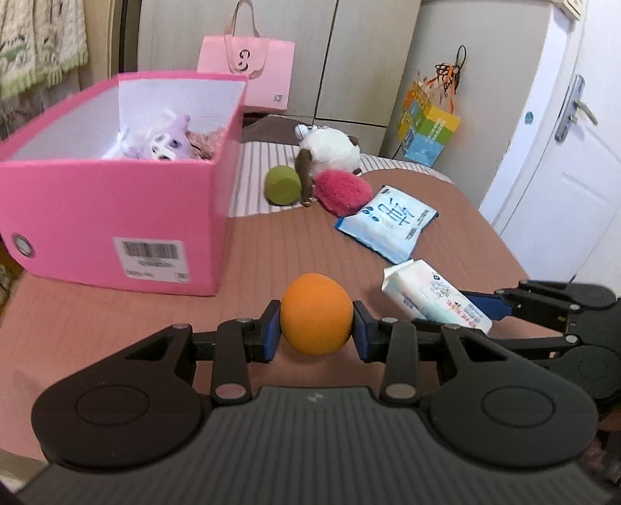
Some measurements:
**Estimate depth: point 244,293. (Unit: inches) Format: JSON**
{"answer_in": 8.4}

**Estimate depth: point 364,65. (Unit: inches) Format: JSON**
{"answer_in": 38.5}

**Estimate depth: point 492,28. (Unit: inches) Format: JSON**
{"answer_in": 21.8}

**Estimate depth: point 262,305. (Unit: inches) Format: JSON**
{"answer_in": 8.2}

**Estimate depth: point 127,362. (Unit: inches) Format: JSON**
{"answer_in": 2.5}

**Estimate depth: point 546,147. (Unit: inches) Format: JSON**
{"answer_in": 22.9}

